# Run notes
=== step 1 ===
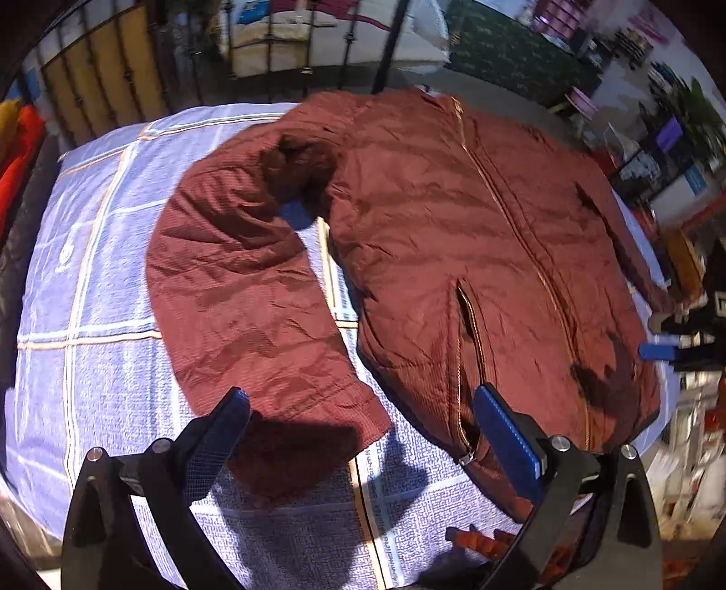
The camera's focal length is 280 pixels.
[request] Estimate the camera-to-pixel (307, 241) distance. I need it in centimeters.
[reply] 23.7
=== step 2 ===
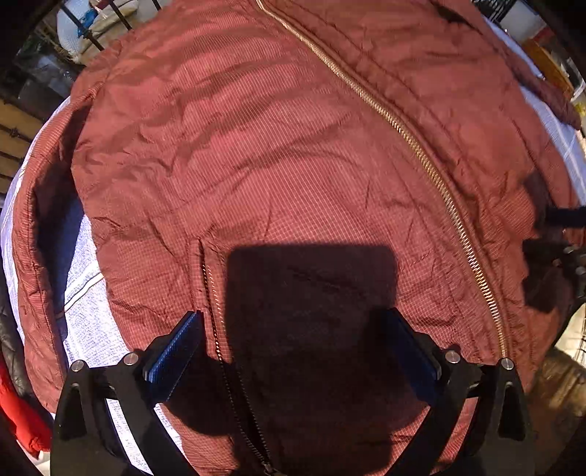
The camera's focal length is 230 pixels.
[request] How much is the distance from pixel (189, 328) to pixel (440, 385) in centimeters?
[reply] 10.7
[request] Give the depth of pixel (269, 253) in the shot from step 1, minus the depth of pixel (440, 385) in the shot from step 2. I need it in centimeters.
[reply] 15.1
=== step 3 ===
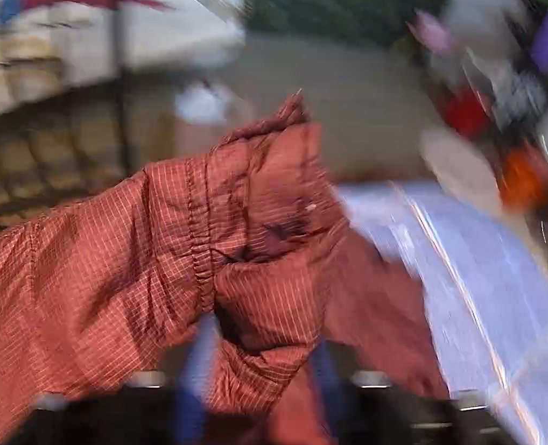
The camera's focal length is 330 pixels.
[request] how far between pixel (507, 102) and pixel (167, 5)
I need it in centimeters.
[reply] 185.6
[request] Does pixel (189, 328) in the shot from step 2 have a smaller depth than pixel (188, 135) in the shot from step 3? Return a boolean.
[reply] true
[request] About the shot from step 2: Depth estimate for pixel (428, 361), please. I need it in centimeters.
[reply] 6.4
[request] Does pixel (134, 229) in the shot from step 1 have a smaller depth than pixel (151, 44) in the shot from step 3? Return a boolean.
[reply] true
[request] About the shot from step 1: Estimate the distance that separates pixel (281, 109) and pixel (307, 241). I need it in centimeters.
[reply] 23.8
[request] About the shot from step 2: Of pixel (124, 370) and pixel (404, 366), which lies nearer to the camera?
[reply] pixel (124, 370)
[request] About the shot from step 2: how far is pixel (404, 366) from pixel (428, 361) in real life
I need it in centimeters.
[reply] 1.9
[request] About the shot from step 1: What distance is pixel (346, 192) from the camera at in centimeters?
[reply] 22.7
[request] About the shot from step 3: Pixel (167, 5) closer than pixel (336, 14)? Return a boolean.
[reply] true
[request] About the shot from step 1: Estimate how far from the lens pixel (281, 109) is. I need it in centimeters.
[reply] 31.9
